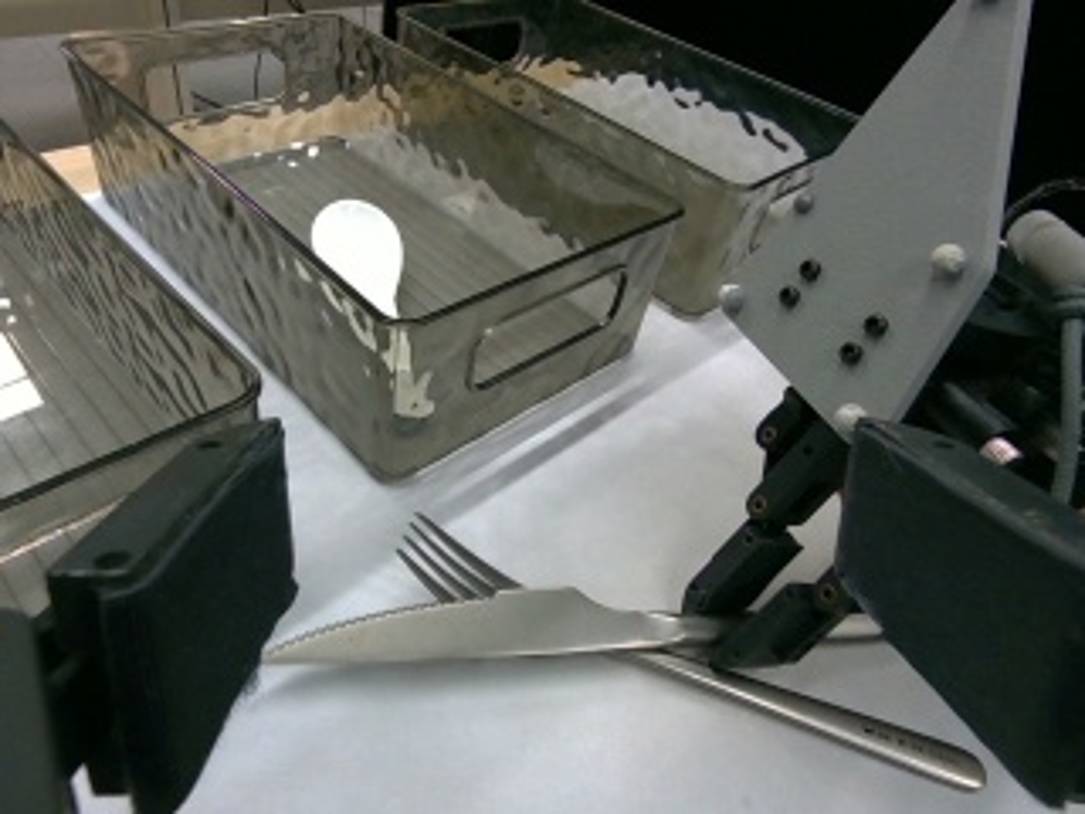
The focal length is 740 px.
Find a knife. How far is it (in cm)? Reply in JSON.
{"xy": [527, 618], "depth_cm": 22.8}
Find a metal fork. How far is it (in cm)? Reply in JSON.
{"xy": [452, 568], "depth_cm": 24.2}
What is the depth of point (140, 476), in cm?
17.8
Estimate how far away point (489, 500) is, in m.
0.277
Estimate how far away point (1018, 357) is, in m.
0.150
